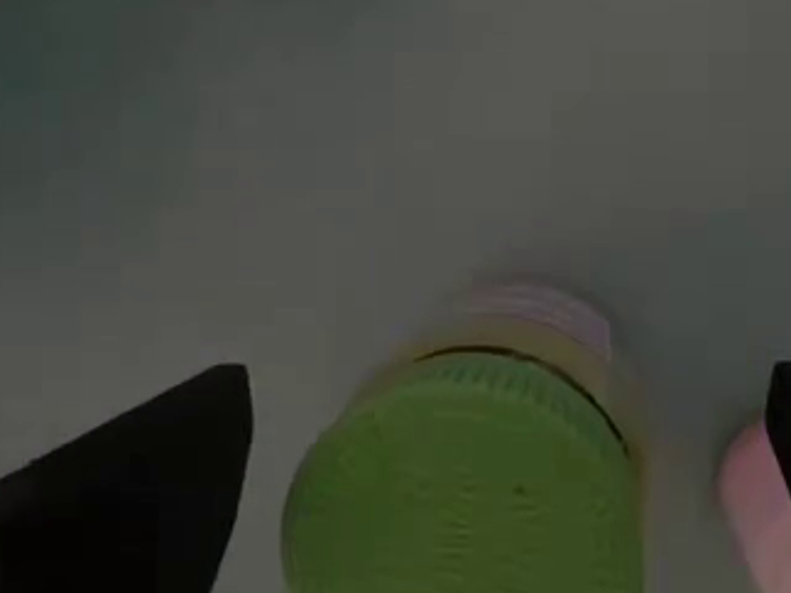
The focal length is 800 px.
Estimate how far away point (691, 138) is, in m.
0.165
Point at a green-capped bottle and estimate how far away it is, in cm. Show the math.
Location: (471, 528)
Endpoints: (290, 490), (642, 490)
Span in pixels = 642 - 290 = 352 px
Actual span: about 4.0 cm
Depth = focal length * actual span / span in pixels = 800 * 4.0 / 352 = 9.1 cm
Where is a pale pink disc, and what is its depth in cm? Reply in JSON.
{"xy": [782, 550], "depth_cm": 13.6}
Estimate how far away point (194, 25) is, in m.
0.183
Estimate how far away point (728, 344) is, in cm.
16.7
